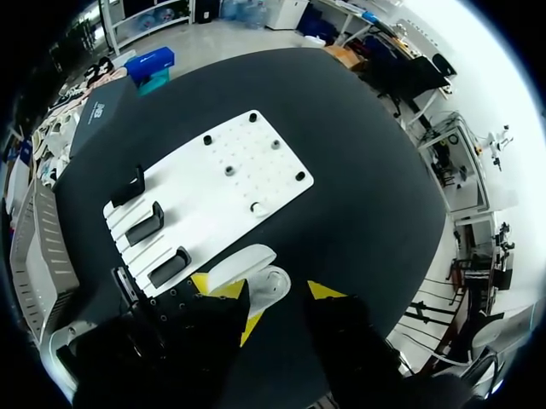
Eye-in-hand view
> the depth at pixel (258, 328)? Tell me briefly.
Close to 8.6 inches.
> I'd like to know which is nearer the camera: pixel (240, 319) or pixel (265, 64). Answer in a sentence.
The nearer one is pixel (240, 319).
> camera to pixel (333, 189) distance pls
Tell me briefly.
Depth: 11.0 inches.
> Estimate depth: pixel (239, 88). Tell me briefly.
Close to 10.8 inches.
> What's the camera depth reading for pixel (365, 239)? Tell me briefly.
About 11.1 inches.
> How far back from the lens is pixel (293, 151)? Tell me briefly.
10.8 inches, roughly.
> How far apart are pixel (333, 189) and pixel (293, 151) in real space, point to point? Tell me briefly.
Looks like 3.5 inches.
